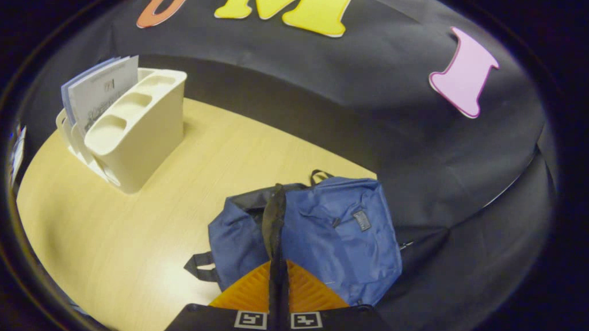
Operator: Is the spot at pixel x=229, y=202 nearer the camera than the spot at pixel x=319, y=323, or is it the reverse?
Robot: the spot at pixel x=319, y=323
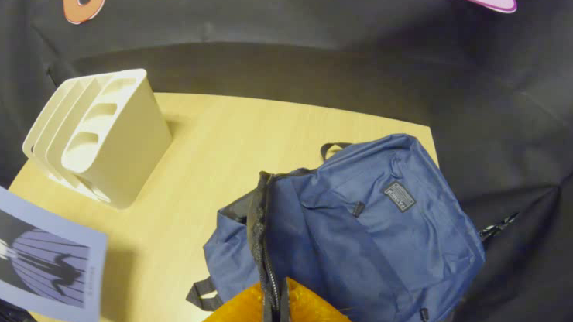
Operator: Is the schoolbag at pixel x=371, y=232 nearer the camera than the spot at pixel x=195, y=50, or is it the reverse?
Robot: the schoolbag at pixel x=371, y=232
